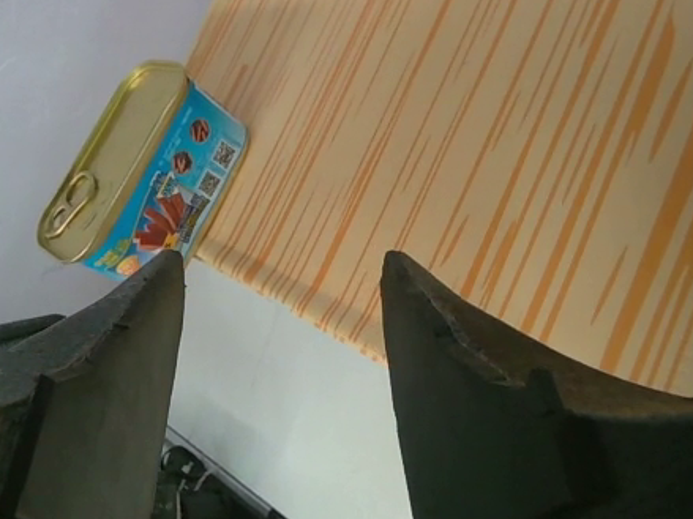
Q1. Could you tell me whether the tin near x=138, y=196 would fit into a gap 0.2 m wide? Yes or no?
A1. Yes.

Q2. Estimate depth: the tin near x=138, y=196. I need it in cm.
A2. Approx. 26.2 cm.

